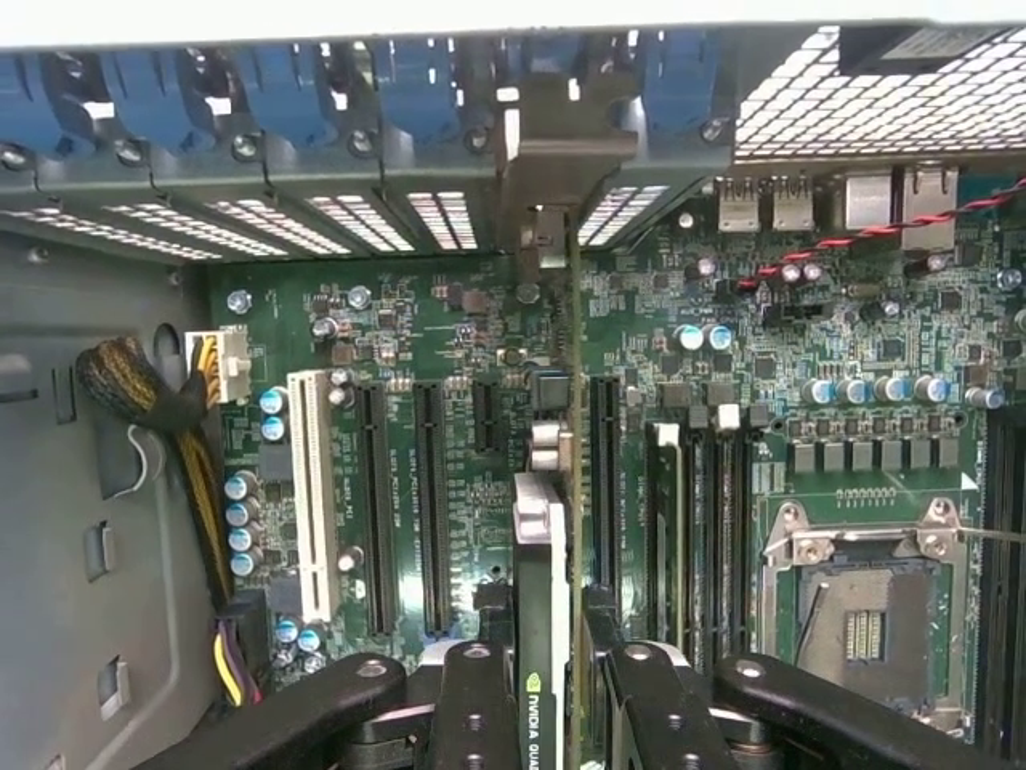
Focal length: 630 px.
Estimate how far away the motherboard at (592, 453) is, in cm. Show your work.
Physical span ≈ 27.4 cm
Opposite edges: (224, 432), (985, 476)
Span in pixels = √((985 − 224)² + (476 − 432)²) = 762 px
Distance from the camera = focal length × physical span / span in pixels = 630 × 27.4 / 762 = 22.7 cm
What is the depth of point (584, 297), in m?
0.220
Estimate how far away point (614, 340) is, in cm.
22.1
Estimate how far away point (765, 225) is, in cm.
20.7
